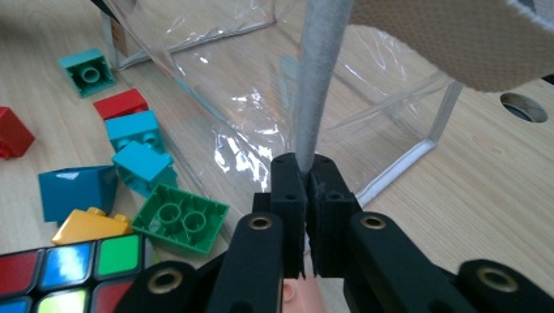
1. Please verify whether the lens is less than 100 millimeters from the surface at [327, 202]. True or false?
true
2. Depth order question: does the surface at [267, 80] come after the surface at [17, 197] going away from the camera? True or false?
true
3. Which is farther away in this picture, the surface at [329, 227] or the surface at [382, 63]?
the surface at [382, 63]
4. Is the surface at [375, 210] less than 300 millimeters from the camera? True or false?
true
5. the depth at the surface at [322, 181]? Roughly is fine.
roughly 86 millimeters
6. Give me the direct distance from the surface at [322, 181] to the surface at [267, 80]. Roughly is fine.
roughly 221 millimeters
